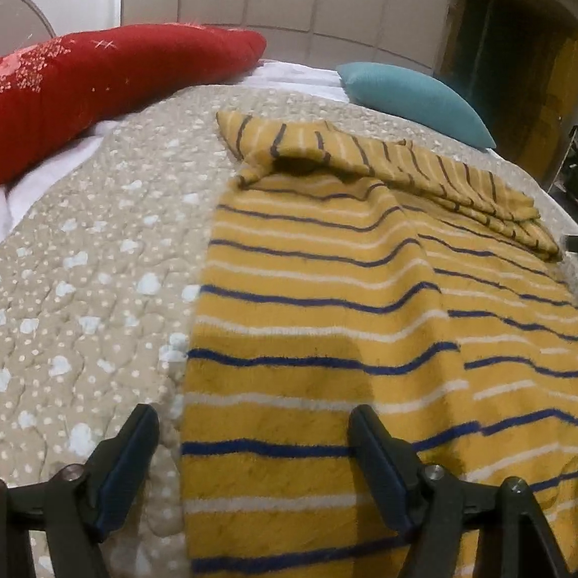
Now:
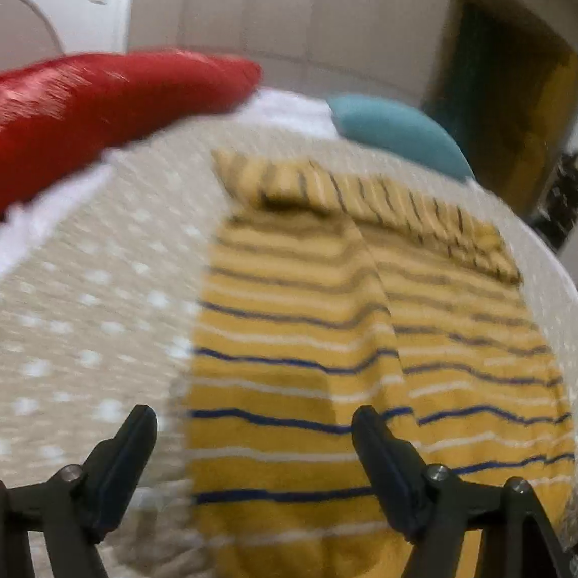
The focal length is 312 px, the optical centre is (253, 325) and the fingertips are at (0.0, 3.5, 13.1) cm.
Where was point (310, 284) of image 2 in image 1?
[338, 256]
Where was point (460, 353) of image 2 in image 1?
[515, 341]
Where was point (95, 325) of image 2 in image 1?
[70, 321]
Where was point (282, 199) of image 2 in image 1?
[299, 158]
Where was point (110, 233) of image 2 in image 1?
[95, 208]
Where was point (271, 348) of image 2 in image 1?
[294, 344]
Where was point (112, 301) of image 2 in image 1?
[92, 289]
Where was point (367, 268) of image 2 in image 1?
[406, 236]
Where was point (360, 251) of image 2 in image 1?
[396, 217]
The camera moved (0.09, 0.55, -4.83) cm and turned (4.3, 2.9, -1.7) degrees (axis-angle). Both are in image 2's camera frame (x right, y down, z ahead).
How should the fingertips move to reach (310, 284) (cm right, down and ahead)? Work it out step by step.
Same point in image 1: (338, 256)
Lens distortion: too large to triangulate
Depth ≈ 23.9 cm
Right of the camera = (x - centre x) · depth / focal length = (310 - 253) · 23.9 / 312 = 4.4 cm
Down from the camera = (y - centre y) · depth / focal length = (284 - 325) · 23.9 / 312 = -3.1 cm
Offset = (right, down, depth) - fingertips = (4.4, -3.1, 23.9) - (0.0, 3.5, 13.1) = (4.4, -6.6, 10.8) cm
Is that point where the fingertips would close? no
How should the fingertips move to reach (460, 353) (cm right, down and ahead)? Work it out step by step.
Same point in image 1: (515, 341)
Lens distortion: too large to triangulate
Depth ≈ 20.2 cm
Right of the camera ≈ 15.9 cm
Down from the camera ≈ 2.2 cm
Offset = (right, down, depth) - fingertips = (15.9, 2.2, 20.2) - (0.0, 3.5, 13.1) = (15.9, -1.3, 7.1) cm
Is that point where the fingertips would close? no
